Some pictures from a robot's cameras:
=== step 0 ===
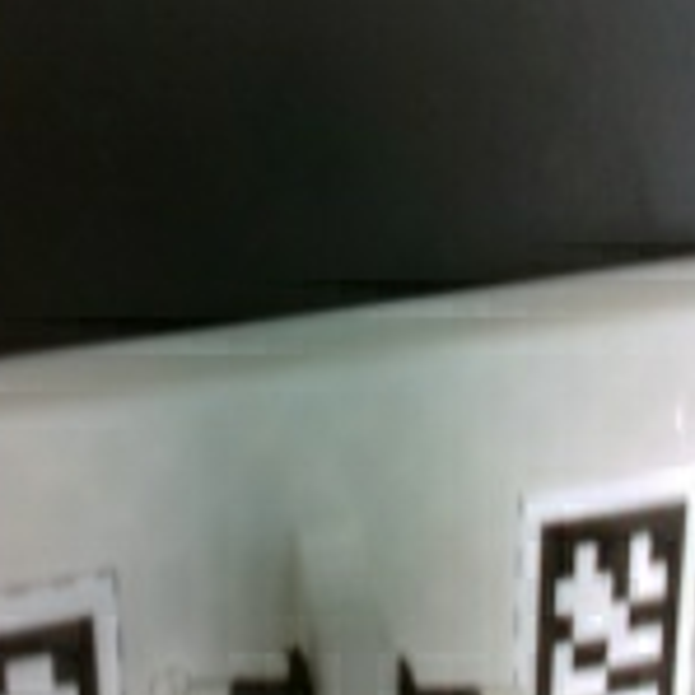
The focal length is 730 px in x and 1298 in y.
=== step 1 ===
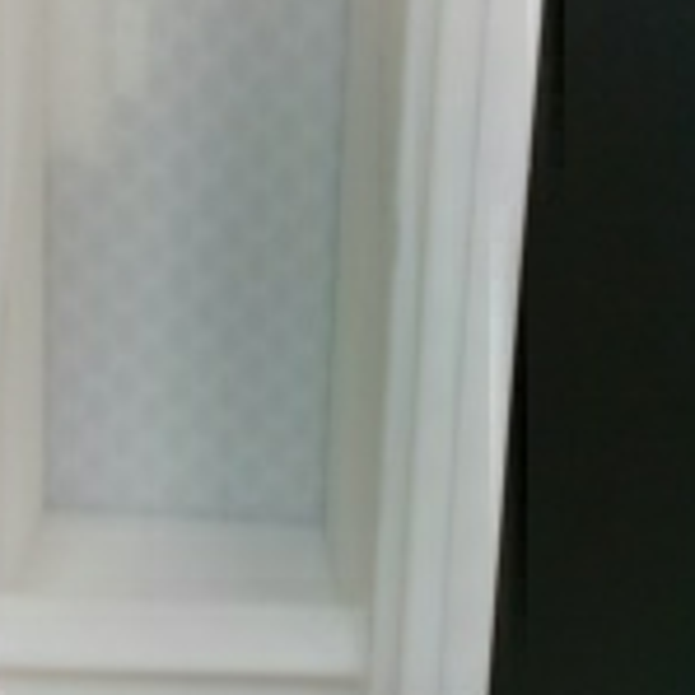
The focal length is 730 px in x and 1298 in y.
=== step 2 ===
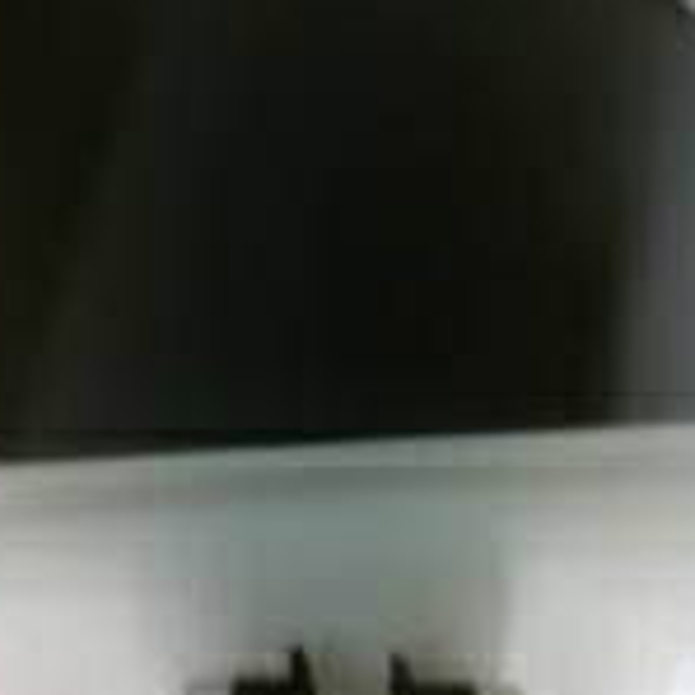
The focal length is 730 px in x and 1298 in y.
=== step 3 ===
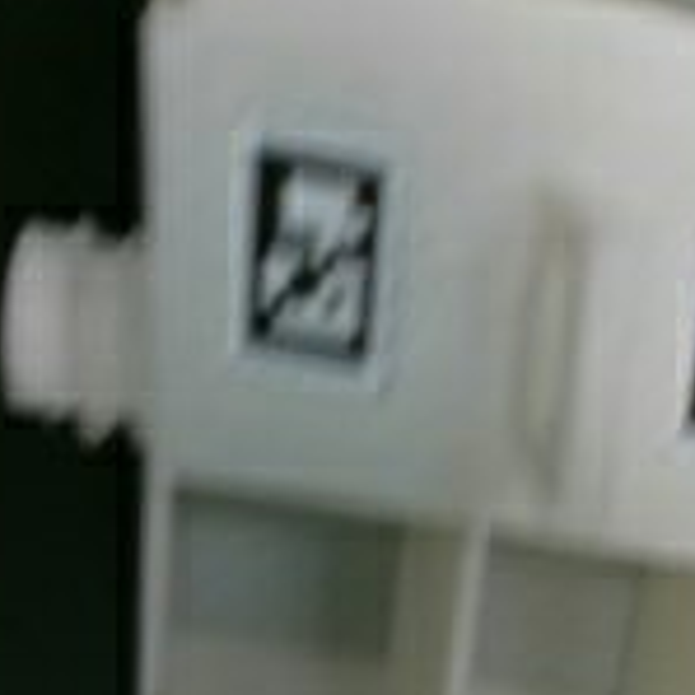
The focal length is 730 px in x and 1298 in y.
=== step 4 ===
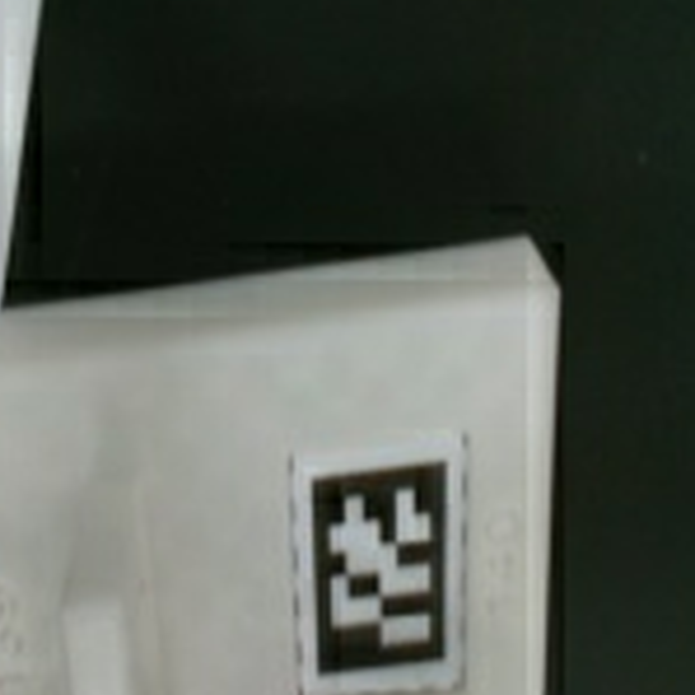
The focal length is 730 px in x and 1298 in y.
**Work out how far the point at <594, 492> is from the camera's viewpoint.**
The point at <594, 492> lies at roughly 12.7 centimeters from the camera.

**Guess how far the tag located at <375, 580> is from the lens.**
The image puts the tag located at <375, 580> at a depth of 11.2 centimeters.

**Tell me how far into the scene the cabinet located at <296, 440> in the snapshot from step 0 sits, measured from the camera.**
As far as I can tell, the cabinet located at <296, 440> in the snapshot from step 0 is 7.4 centimeters from the camera.

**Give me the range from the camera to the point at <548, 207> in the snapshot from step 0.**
From the lens, the point at <548, 207> in the snapshot from step 0 is about 10.1 centimeters away.

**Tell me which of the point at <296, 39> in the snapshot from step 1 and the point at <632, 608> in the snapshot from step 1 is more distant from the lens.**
Of the point at <296, 39> in the snapshot from step 1 and the point at <632, 608> in the snapshot from step 1, the one with the larger depth is the point at <632, 608> in the snapshot from step 1.

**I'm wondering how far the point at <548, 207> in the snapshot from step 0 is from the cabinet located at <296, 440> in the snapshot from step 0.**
Measured point to point, the cabinet located at <296, 440> in the snapshot from step 0 and the point at <548, 207> in the snapshot from step 0 are 4.5 centimeters apart.

